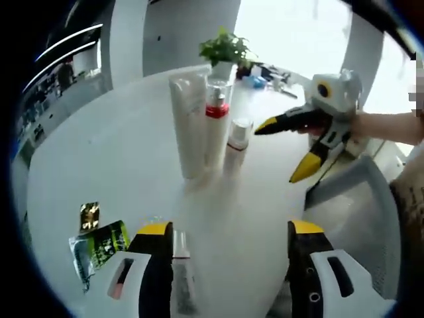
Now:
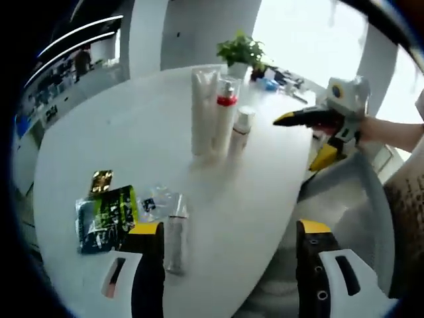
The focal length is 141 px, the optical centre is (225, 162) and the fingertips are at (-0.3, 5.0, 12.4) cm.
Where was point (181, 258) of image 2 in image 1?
[190, 299]
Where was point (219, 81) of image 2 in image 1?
[208, 88]
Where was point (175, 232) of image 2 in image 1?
[180, 274]
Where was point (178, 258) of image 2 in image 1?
[187, 299]
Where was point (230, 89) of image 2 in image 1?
[220, 97]
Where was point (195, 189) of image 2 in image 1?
[192, 217]
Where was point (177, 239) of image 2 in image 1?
[183, 281]
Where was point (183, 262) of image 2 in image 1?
[193, 302]
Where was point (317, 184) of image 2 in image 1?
[324, 191]
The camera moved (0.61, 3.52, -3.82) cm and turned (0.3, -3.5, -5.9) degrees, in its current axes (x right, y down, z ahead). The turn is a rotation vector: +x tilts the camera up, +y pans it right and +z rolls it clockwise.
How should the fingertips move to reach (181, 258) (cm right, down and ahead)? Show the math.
Match in image 1: (190, 299)
Lens distortion: too large to triangulate
Depth by eye ≈ 14.2 cm
Right of the camera ≈ -5.6 cm
Down from the camera ≈ 12.1 cm
From the fingertips = (right, down, depth) - fingertips = (-5.6, 12.1, 14.2) - (-0.3, 5.0, 12.4) = (-5.3, 7.1, 1.8) cm
If I closed now, would that point be between the fingertips? no
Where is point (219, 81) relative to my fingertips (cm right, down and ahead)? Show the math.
Match in image 1: (208, 88)
Lens distortion: too large to triangulate
Depth by eye ≈ 19.7 cm
Right of the camera ≈ -0.9 cm
Down from the camera ≈ -12.9 cm
From the fingertips = (right, down, depth) - fingertips = (-0.9, -12.9, 19.7) - (-0.3, 5.0, 12.4) = (-0.6, -17.9, 7.3) cm
If I closed now, would that point be between the fingertips? no
